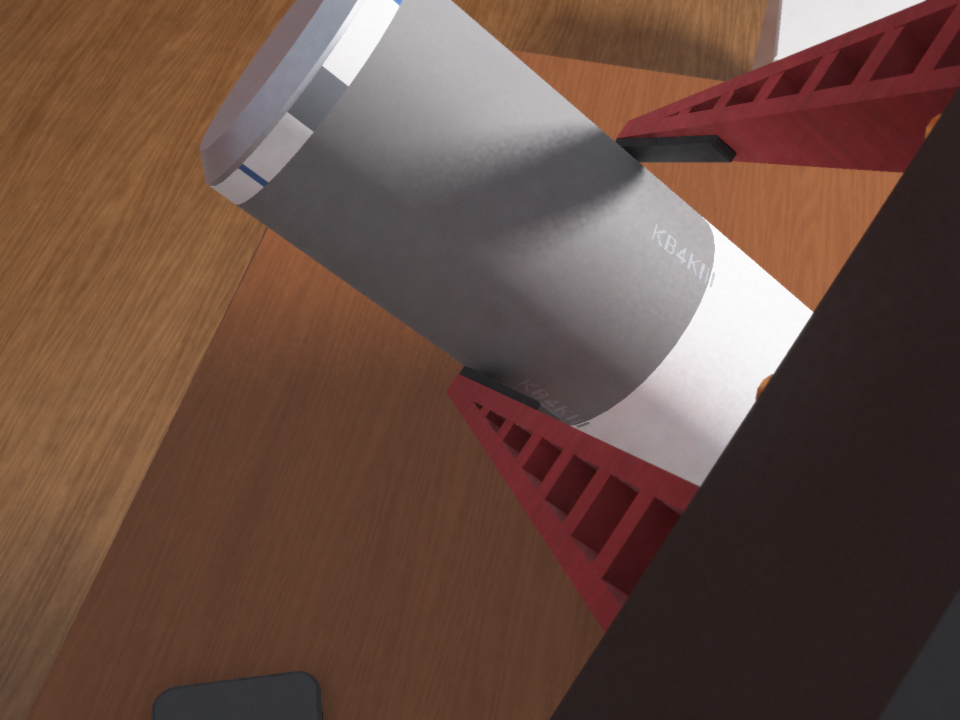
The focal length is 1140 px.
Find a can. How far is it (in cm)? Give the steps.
Pixel: (500, 224)
Opposite edges: (428, 340), (585, 117)
Apparent size = √((585 - 428)² + (340 - 117)²) = 273 px
Physical size ≈ 5.1 cm
Depth = focal length × physical size / apparent size = 1140 × 5.1 / 273 = 21.3 cm
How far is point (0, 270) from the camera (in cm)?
185.8
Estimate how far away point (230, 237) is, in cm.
191.4
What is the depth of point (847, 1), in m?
1.676
